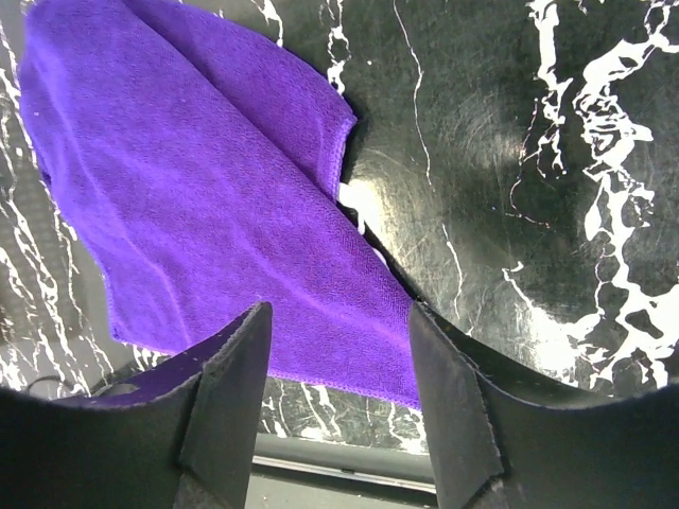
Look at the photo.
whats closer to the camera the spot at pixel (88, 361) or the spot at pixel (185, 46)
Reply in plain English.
When the spot at pixel (88, 361) and the spot at pixel (185, 46) are compared by distance to the camera, the closer is the spot at pixel (185, 46).

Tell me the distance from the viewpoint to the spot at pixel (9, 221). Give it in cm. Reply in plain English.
The spot at pixel (9, 221) appears at a camera distance of 39.4 cm.

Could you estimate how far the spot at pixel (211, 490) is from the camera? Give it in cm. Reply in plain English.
By my estimate, the spot at pixel (211, 490) is 8.4 cm from the camera.

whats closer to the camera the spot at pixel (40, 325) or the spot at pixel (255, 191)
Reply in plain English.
For the spot at pixel (40, 325) versus the spot at pixel (255, 191), closer to the camera is the spot at pixel (255, 191).

